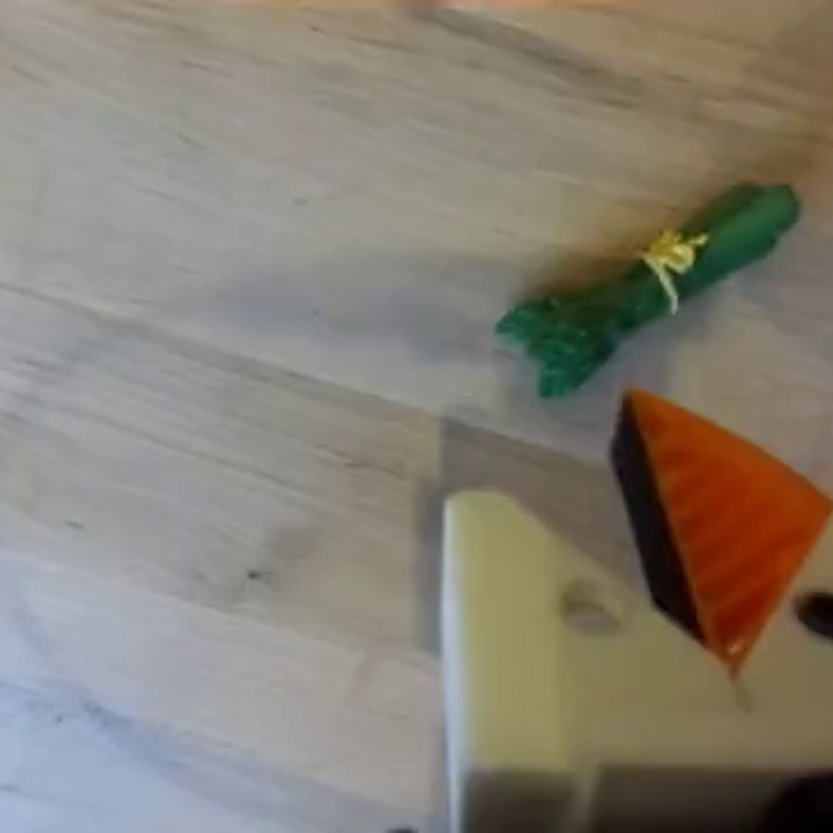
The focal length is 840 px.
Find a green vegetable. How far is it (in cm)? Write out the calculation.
Pixel: (651, 288)
Edges: (530, 357), (788, 185)
Apparent size = sqrt((788 - 530)**2 + (357 - 185)**2) = 310 px
Physical size ~ 11.0 cm
Distance = focal length * physical size / apparent size = 840 * 11.0 / 310 = 29.8 cm
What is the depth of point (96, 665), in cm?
30.9
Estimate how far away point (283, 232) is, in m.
0.32
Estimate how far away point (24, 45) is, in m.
0.33
